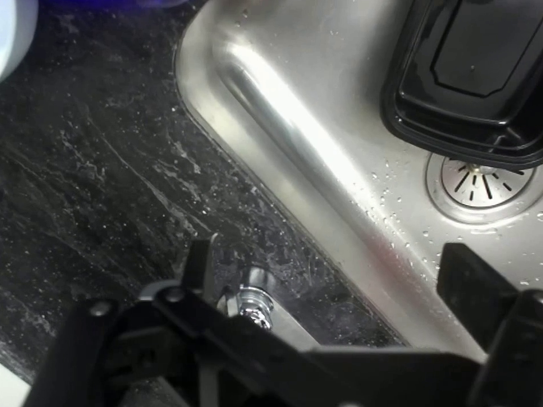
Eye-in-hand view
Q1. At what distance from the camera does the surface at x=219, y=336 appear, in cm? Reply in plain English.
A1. From the viewpoint of this photo, the surface at x=219, y=336 is 9.1 cm away.

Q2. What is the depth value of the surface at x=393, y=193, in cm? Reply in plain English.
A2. The camera is separated from the surface at x=393, y=193 by 41.1 cm.

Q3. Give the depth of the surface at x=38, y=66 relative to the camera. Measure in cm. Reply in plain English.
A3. The z-distance from the camera to the surface at x=38, y=66 is 24.4 cm.

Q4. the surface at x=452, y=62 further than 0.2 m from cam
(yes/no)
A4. Yes

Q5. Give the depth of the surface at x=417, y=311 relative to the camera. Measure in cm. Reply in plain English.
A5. The estimated depth of the surface at x=417, y=311 from the camera is 44.1 cm.

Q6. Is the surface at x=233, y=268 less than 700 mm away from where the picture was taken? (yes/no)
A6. Yes

